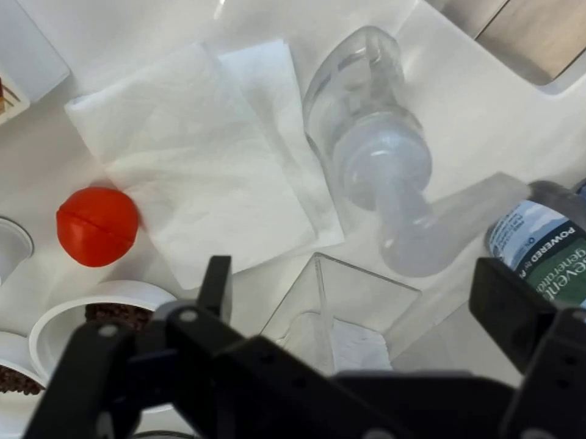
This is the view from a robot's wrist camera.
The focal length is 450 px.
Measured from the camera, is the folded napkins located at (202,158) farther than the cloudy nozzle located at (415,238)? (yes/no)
yes

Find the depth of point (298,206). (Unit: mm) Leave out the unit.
341

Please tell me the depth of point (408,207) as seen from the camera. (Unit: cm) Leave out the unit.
18.7

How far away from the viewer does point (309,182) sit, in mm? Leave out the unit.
338

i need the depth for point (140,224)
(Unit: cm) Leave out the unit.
35.2

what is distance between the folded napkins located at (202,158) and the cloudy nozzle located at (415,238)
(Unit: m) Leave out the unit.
0.187

